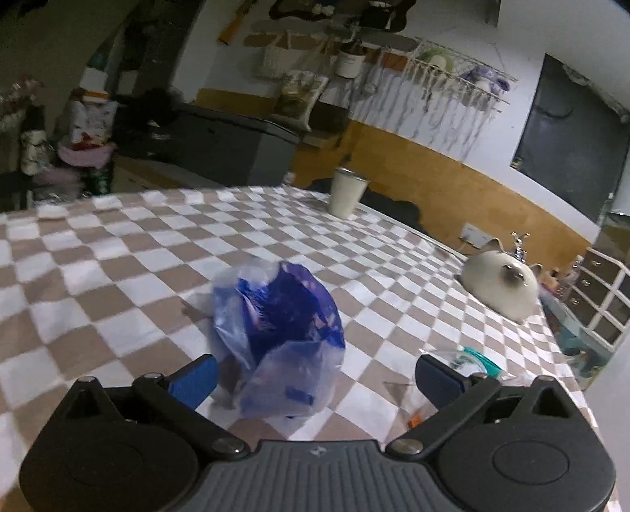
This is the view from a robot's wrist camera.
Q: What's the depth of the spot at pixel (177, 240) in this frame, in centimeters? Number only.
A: 31
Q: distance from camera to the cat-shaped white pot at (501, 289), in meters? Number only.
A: 0.47
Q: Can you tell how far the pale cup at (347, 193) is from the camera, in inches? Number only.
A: 26
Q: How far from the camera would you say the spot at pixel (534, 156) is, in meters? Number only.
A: 1.18
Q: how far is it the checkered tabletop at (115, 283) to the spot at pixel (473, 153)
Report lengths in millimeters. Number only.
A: 1541
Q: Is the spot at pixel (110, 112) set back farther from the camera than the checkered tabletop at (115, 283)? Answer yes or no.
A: yes
